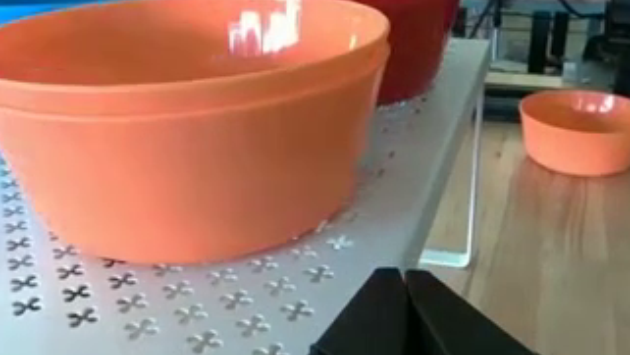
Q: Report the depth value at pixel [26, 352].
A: It's roughly 14.3cm from the lens.
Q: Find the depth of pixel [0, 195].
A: Approximately 21.7cm.
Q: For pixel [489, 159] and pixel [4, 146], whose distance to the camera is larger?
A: I think pixel [489, 159].
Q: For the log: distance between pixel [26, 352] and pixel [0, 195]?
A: Estimated: 9.0cm.
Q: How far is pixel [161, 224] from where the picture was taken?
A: Estimated at 15.2cm.
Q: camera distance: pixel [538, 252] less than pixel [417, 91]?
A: no
